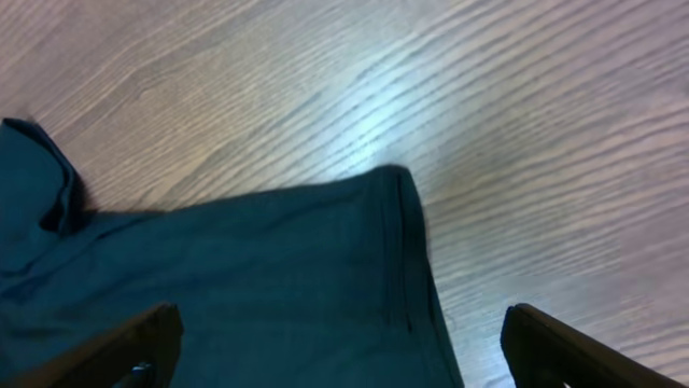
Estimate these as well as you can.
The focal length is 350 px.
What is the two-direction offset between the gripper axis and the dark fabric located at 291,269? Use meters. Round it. 0.05 to the left; 0.12 down
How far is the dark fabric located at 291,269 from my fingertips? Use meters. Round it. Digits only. 0.23
